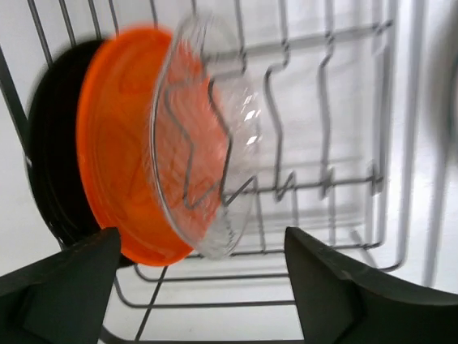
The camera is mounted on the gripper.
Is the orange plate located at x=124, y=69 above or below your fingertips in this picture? above
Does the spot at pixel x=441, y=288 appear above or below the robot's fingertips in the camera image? below
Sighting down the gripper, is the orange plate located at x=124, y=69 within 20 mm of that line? no
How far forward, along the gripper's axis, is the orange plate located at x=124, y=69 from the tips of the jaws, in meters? 0.080 m
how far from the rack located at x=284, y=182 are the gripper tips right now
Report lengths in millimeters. 155 mm
